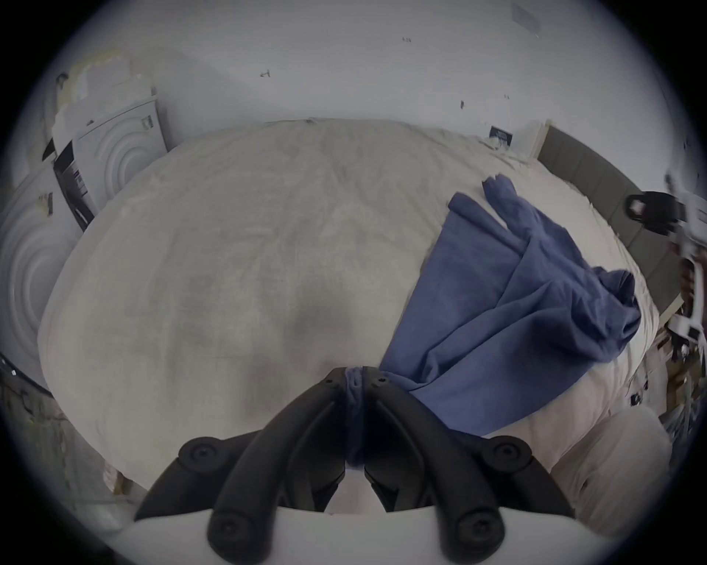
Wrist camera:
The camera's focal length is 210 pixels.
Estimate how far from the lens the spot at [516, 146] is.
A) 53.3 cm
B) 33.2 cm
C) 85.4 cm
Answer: C
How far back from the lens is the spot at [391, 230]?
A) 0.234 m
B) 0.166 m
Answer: A
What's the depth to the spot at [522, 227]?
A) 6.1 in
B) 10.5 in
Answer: B
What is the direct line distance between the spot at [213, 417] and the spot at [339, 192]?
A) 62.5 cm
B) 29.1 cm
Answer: B
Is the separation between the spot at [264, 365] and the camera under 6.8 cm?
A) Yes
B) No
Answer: B
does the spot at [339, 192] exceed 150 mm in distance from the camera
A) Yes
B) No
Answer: A
